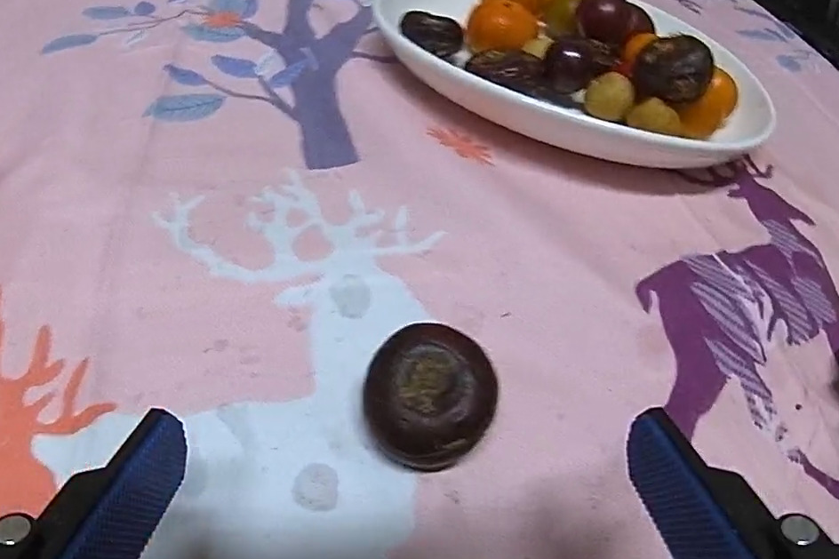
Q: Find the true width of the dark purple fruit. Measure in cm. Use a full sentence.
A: The span of the dark purple fruit from edge to edge is 3.6 centimetres.
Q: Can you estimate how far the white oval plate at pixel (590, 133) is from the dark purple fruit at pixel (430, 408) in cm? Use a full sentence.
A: From the dark purple fruit to the white oval plate it is 14.2 centimetres.
